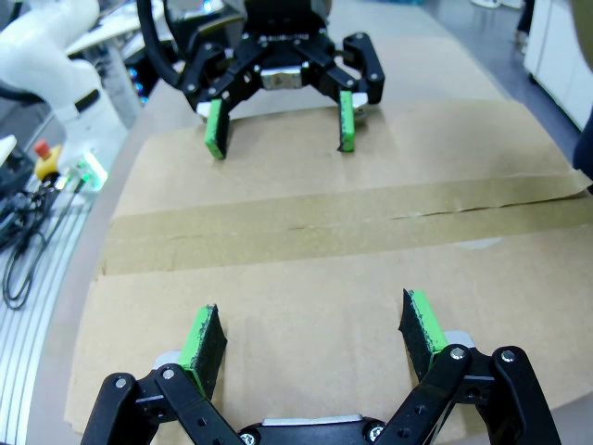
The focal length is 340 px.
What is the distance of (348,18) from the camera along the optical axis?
256.4 cm

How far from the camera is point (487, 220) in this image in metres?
0.182

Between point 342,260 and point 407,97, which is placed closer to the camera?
point 342,260

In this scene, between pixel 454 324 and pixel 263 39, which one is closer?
pixel 454 324

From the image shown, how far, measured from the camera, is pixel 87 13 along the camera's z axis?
0.432 m

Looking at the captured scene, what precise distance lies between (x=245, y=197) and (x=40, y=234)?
1.922 feet

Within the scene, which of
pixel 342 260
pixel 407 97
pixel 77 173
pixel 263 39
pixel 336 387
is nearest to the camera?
pixel 336 387

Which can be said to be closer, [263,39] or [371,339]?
[371,339]

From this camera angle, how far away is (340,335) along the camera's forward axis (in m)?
0.153

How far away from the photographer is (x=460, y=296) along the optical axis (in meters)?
0.156

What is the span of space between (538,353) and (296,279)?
0.438 feet

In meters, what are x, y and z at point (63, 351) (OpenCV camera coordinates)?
(-0.231, 0.121, 0.261)

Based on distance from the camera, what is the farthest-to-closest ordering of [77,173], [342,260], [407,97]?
[77,173] > [407,97] > [342,260]

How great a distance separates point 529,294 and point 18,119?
345.7 cm

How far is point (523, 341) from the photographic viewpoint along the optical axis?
13.5 centimetres

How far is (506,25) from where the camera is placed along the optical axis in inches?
101.68

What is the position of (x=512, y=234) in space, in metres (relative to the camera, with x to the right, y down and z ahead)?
(0.129, 0.003, 0.174)

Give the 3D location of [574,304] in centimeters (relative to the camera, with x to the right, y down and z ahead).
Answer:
(15.5, 4.2, 13.9)

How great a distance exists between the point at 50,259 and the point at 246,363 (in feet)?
1.890

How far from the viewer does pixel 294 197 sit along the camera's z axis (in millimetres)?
211

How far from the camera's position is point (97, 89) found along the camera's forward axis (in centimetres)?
49.6

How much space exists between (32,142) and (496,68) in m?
3.796

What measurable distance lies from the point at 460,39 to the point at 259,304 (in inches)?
120.33
